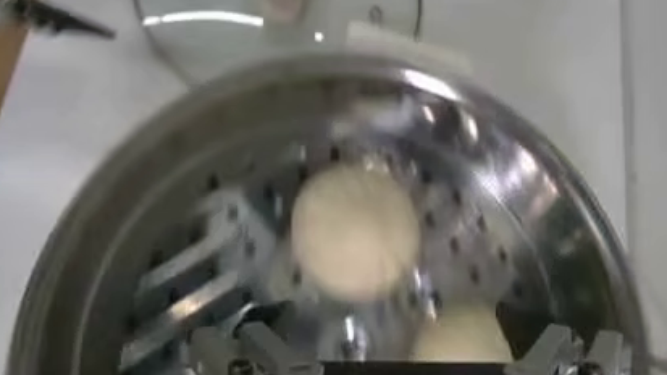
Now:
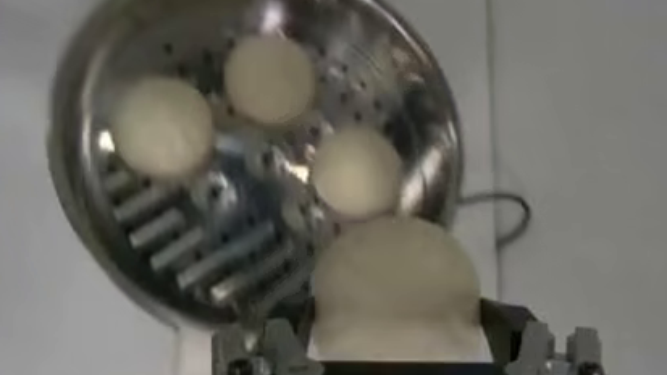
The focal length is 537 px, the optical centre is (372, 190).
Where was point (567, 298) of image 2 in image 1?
out of view
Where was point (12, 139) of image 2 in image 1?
[29, 259]
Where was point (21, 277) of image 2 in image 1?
out of view
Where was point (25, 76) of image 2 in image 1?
[49, 173]
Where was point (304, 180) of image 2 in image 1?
out of view
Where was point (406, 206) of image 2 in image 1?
out of view
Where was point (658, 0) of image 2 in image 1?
out of view
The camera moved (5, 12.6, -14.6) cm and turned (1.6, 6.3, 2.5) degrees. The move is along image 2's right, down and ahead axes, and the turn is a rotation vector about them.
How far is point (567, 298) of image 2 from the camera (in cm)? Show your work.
In image 1: out of view, so can't triangulate
Estimated depth ≈ 55.3 cm
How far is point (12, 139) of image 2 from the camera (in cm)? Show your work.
In image 1: (29, 259)
Lens distortion: small
Corrected for the turn = (29, 259) rotated by (-1.6, -6.3, -2.5) degrees = (-59, 298)
Disparity in y = 298 − 139 = 159 px
Pixels from centre = 298 − 190 = 108 px
Depth = (focal length × move down − pixels from centre × move ahead) / disparity = (537 × 12.6 − 108 × (-14.6)) / 159 = (6766.2 − (-1576.8)) / 159 = 8343 / 159 = 52.5 cm
